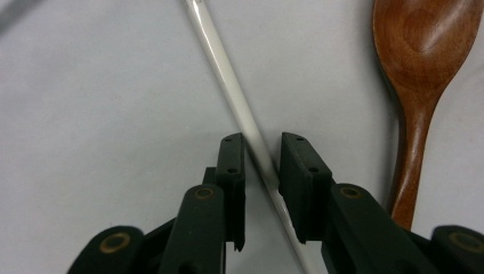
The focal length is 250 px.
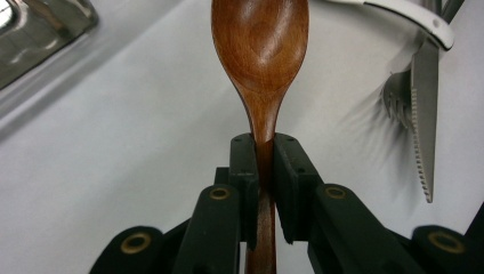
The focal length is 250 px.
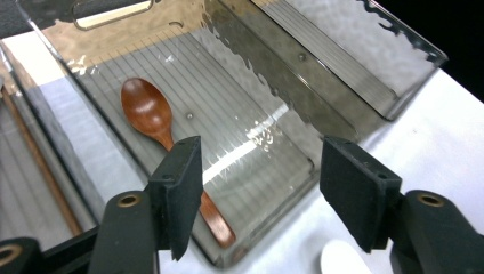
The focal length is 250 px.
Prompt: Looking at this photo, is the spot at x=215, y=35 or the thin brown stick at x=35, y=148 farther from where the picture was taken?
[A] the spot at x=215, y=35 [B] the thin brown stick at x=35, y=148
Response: [A] the spot at x=215, y=35

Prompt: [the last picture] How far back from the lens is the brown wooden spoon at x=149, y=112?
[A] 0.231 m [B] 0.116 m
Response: [A] 0.231 m

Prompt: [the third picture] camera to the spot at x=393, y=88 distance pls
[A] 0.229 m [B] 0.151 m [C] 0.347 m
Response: [C] 0.347 m

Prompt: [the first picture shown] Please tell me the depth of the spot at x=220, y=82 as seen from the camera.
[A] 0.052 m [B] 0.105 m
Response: [B] 0.105 m

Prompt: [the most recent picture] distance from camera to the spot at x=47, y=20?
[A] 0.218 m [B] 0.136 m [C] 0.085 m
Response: [A] 0.218 m

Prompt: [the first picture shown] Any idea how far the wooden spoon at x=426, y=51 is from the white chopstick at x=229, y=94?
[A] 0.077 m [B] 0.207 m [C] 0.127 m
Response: [A] 0.077 m

